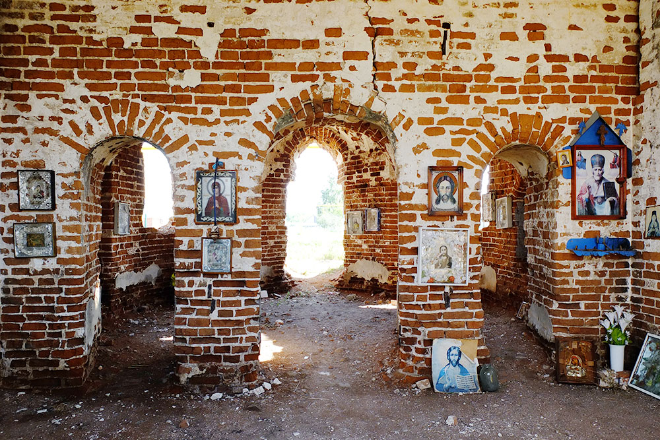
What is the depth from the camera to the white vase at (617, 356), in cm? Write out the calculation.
Opposite edges: (617, 345), (615, 372)
True span across the view ≈ 27.3 cm
Span in the image = √((617 − 615)² + (372 − 345)²) = 27 px
Focal length ≈ 410 px
Depth = focal length × true span ÷ span in the image = 410 × 27.3 ÷ 27 = 414.6 cm
